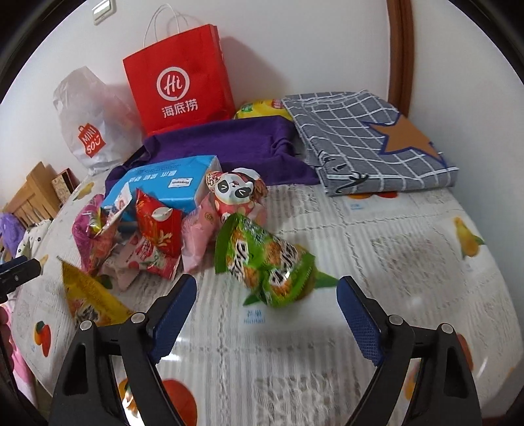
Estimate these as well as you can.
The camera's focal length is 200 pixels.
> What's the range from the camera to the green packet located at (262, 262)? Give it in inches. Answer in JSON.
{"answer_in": 5.6}
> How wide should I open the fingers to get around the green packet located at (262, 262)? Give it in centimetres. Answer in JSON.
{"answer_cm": 4.5}
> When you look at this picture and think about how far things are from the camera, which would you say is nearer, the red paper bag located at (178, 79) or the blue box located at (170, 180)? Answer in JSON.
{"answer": "blue box"}
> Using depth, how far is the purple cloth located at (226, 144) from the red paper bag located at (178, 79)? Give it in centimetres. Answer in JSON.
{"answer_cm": 19.7}
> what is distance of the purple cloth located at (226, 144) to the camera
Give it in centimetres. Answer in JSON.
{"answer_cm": 37.6}
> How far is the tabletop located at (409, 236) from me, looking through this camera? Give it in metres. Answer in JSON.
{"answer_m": 0.184}
